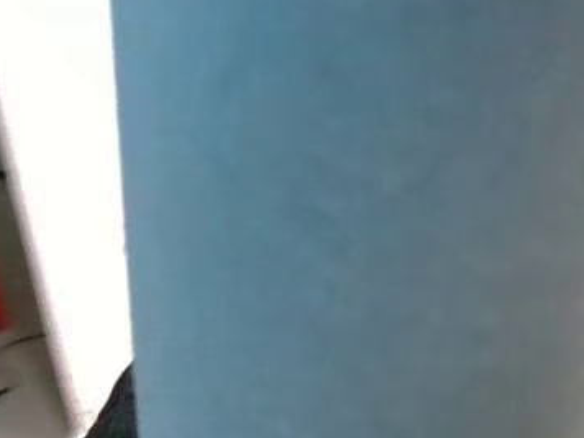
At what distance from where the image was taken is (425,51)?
0.04 meters

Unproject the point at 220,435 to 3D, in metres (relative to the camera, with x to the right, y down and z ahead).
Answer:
(-0.006, 0.017, 0.051)

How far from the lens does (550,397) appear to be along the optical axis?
0.04m

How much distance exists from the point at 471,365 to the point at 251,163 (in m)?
0.02

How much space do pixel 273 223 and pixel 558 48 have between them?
0.067 feet

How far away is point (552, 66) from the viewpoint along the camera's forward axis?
0.136ft

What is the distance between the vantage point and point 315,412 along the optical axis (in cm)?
4.7

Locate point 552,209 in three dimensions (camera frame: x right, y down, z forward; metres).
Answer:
(0.016, -0.001, 0.043)

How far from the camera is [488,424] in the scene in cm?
4.5

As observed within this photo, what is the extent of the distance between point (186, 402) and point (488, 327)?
0.02 m

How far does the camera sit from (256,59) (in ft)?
0.14

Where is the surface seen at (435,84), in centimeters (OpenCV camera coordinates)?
(0.9, -0.8, 4.1)

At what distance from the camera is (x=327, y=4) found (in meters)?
0.04

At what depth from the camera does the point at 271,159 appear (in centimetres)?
4.4

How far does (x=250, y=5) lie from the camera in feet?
0.14
